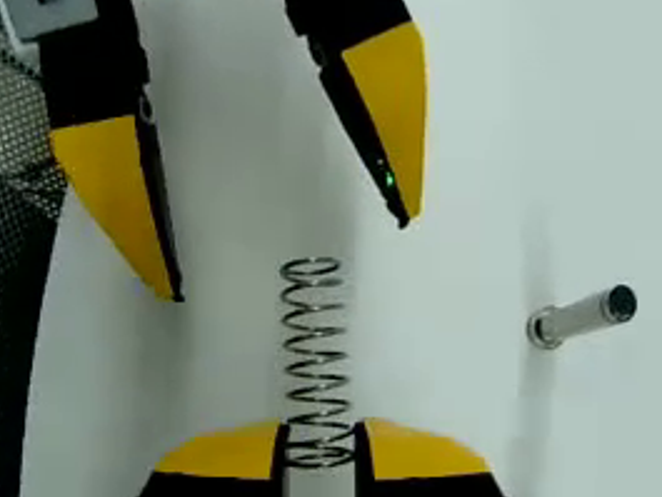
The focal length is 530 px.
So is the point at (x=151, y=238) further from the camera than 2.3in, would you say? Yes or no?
Yes.
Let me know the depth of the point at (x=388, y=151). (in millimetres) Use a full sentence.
The z-distance from the camera to the point at (x=388, y=151) is 122mm.
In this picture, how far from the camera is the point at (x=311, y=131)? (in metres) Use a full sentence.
The distance between the lens and the point at (x=311, y=131) is 0.212m.
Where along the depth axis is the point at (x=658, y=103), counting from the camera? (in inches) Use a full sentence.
The estimated depth of the point at (x=658, y=103) from the camera is 8.5in.
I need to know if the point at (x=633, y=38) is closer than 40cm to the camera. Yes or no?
Yes.
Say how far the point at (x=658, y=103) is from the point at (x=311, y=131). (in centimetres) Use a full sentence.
distance from the point at (x=658, y=103) to the point at (x=311, y=131) is roughly 17.1cm
